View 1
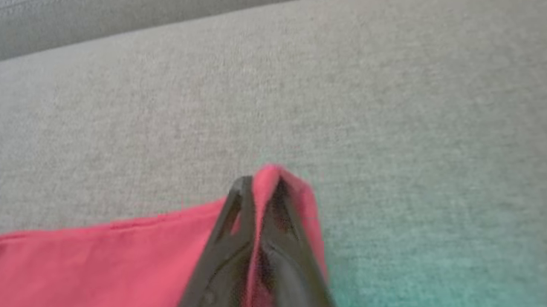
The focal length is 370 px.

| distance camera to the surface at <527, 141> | 11.4 cm |
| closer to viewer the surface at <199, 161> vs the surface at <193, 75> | the surface at <199, 161> |
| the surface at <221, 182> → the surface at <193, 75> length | 6.1 cm |
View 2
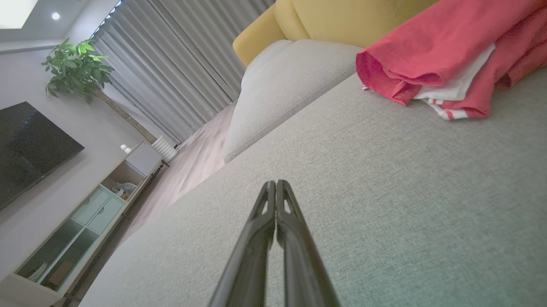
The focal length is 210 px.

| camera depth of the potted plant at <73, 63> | 241.5 cm |
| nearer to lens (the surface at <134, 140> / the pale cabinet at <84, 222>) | the pale cabinet at <84, 222> |
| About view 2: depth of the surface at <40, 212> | 176.5 cm |
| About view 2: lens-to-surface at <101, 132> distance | 270.9 cm |
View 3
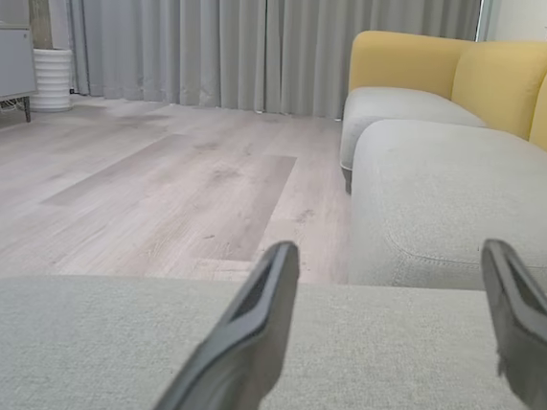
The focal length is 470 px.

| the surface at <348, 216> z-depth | 160.1 cm |
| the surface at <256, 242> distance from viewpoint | 139.0 cm |
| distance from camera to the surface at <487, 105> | 190.1 cm |
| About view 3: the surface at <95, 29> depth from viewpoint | 364.0 cm |
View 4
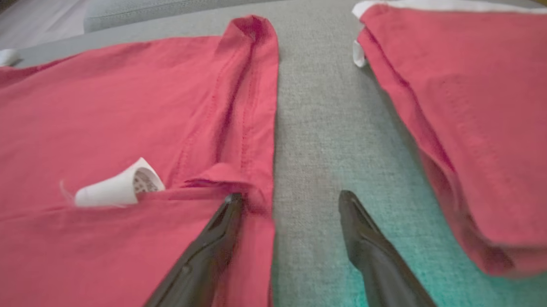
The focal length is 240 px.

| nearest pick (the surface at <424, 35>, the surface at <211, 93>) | the surface at <424, 35> |
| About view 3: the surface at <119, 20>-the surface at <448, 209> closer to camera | the surface at <448, 209> |
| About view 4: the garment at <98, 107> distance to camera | 16.2 cm |
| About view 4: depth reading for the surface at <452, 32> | 11.3 cm |
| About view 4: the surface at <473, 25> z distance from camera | 11.5 cm |
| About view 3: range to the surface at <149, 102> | 372.3 cm |
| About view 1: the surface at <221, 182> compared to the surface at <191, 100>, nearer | the surface at <221, 182> |
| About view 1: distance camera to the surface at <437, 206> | 10.6 cm |
